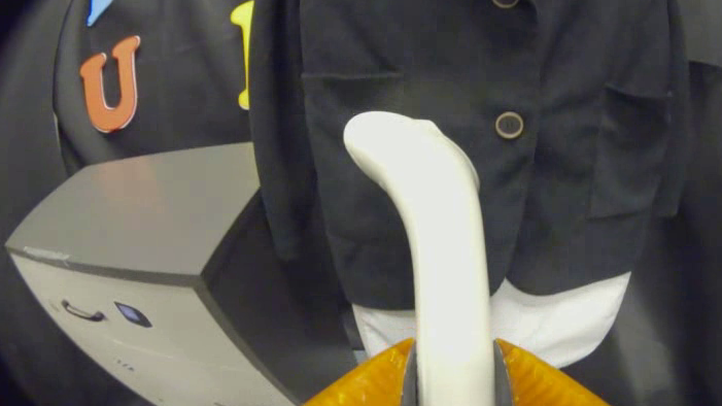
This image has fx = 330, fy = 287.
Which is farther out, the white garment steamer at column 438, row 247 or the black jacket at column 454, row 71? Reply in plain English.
Of the two, the white garment steamer at column 438, row 247 and the black jacket at column 454, row 71, the farther is the black jacket.

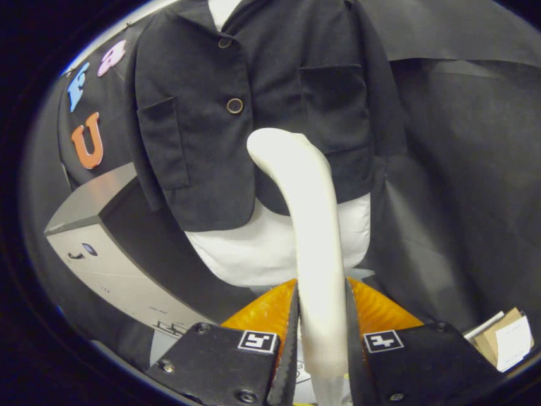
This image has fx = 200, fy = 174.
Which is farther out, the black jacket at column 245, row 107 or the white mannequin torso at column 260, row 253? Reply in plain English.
Of the two, the black jacket at column 245, row 107 and the white mannequin torso at column 260, row 253, the farther is the white mannequin torso.

